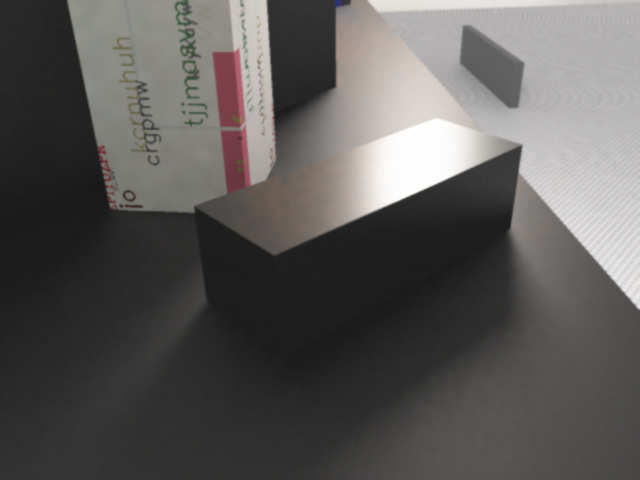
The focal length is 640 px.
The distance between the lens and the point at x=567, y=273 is 27.1 cm.
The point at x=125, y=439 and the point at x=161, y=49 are 17.4 cm apart.
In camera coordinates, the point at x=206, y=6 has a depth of 27.4 cm.
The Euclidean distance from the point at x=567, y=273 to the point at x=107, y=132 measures 22.3 cm.
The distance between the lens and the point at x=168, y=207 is 32.7 cm.
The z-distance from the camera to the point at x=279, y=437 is 19.5 cm.
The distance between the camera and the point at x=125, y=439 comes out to 19.5 cm.
